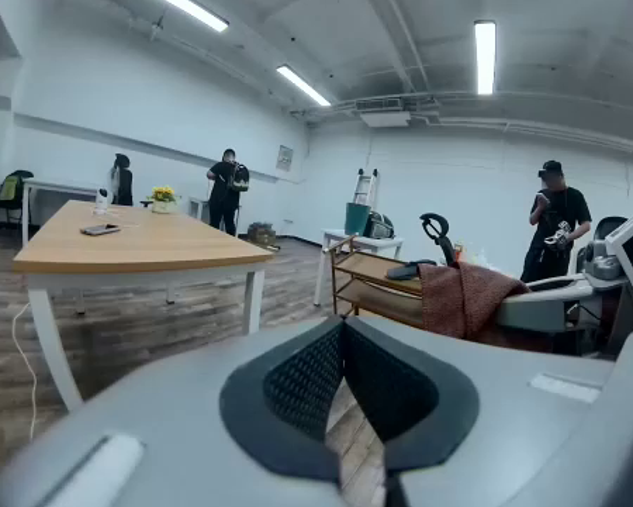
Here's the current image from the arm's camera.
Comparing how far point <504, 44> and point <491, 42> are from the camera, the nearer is point <491, 42>.
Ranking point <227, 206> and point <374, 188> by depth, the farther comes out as point <374, 188>.
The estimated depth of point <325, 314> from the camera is 1.97 m.
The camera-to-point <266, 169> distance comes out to 4.36 m.
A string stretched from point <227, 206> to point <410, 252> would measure 3.29 m.
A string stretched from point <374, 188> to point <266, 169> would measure 2.38 m.
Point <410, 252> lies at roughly 3.75 m from the camera.
